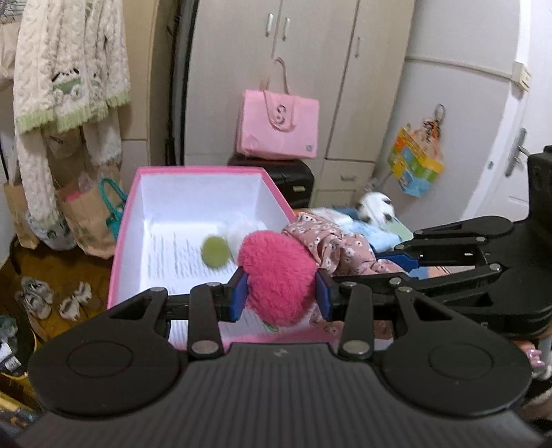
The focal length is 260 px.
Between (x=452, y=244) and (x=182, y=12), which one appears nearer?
(x=452, y=244)

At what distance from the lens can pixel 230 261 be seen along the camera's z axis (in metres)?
0.37

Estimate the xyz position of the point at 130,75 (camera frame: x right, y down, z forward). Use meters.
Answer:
(-0.636, -0.590, 0.856)

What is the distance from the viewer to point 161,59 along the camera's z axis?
94.5 centimetres

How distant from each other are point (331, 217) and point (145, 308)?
1.332ft

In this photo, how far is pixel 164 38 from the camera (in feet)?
2.95

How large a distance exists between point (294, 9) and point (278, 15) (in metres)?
0.07

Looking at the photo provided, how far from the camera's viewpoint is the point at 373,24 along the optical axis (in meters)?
0.91

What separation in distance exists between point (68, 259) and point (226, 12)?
135.1cm

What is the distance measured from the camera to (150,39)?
0.80 meters

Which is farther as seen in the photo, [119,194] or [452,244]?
[119,194]

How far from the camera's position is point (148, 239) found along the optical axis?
37.0 centimetres

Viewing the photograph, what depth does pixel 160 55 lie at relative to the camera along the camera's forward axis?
92.3 cm

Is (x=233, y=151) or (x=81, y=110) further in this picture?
(x=233, y=151)

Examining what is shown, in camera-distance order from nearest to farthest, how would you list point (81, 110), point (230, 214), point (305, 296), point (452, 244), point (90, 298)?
1. point (305, 296)
2. point (452, 244)
3. point (230, 214)
4. point (81, 110)
5. point (90, 298)

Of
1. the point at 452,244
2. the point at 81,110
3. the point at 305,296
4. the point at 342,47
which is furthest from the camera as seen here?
the point at 342,47

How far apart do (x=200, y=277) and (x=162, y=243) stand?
0.09m

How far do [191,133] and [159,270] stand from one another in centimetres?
81.3

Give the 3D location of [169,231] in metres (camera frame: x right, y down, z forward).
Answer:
(-0.179, 0.030, 0.398)

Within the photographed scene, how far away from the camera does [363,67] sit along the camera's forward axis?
103.2 cm

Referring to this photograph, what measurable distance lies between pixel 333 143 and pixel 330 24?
58.7 centimetres

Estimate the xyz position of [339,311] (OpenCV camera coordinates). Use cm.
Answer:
(2.5, 4.1, 9.9)

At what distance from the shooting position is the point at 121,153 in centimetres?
103.5
